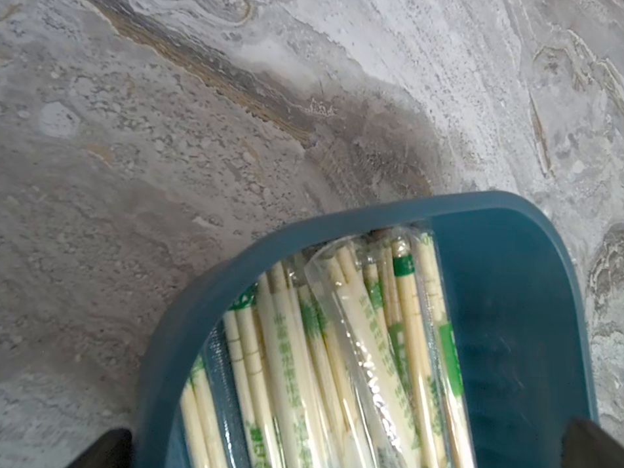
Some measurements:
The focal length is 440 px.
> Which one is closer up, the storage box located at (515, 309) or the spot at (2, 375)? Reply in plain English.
The spot at (2, 375).
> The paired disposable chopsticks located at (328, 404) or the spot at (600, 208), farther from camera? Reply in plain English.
Looks like the spot at (600, 208).
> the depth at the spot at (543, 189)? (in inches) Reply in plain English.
Estimated at 10.4in.
